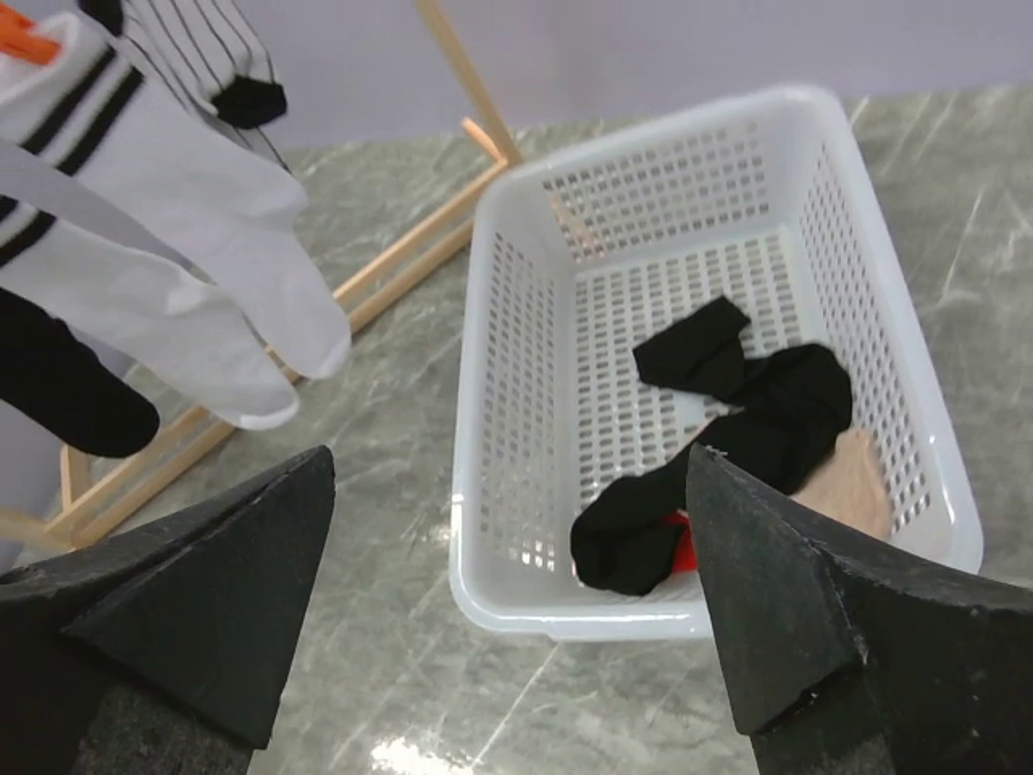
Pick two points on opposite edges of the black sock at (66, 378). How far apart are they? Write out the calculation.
True span ≈ 6.9 cm
Opposite edges: (38, 422), (87, 348)
Span in pixels = sqrt((87 - 38)^2 + (422 - 348)^2) = 89 px
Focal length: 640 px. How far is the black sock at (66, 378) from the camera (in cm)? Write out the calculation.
Distance from the camera = focal length * true span / span in pixels = 640 * 6.9 / 89 = 49.6 cm
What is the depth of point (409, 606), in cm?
48.3
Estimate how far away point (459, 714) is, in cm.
43.1
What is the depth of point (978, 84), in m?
0.49
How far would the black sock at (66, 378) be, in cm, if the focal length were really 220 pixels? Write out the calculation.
Distance from the camera = focal length * true span / span in pixels = 220 * 6.9 / 89 = 17.1 cm
